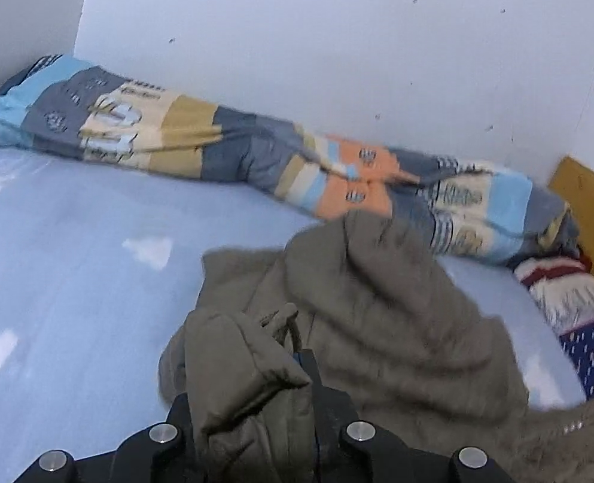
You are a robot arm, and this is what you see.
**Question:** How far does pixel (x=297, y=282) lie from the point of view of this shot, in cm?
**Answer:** 40.8 cm

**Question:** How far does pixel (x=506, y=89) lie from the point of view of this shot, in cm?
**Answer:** 113.3 cm

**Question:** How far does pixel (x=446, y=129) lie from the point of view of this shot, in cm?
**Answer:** 121.9 cm

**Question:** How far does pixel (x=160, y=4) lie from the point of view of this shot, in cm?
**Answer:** 96.5 cm

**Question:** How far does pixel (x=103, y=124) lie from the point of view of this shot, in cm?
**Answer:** 69.4 cm

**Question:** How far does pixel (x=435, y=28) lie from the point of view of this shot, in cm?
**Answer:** 103.6 cm

